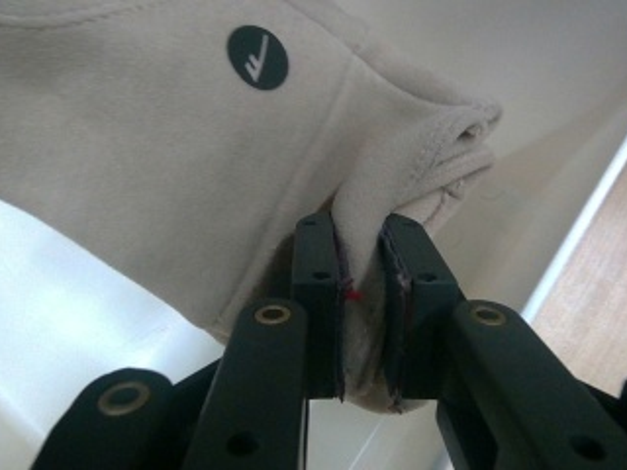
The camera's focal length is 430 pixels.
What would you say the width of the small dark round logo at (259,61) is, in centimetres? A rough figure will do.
Looks like 2 cm.

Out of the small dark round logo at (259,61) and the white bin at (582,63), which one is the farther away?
The more distant is the white bin.

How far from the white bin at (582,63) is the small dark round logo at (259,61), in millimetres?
It comes to 171 mm.

